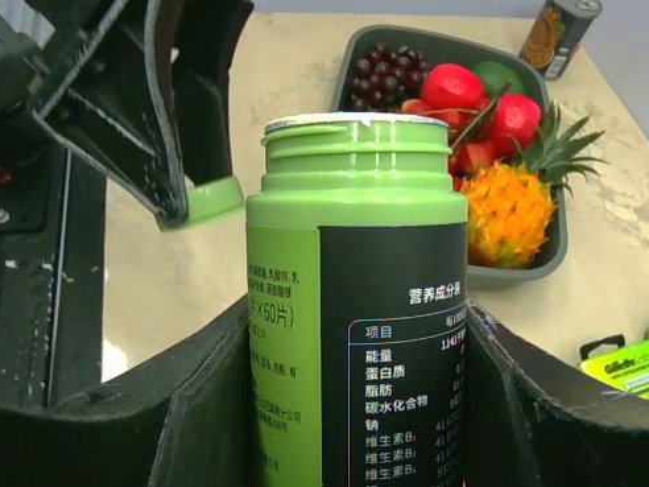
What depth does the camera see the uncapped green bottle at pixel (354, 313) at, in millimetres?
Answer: About 94 mm.
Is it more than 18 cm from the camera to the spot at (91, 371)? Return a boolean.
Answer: True
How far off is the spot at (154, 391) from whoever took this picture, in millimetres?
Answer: About 79 mm.
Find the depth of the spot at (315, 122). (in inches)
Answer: About 3.8 in.
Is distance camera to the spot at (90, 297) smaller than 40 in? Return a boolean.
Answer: True
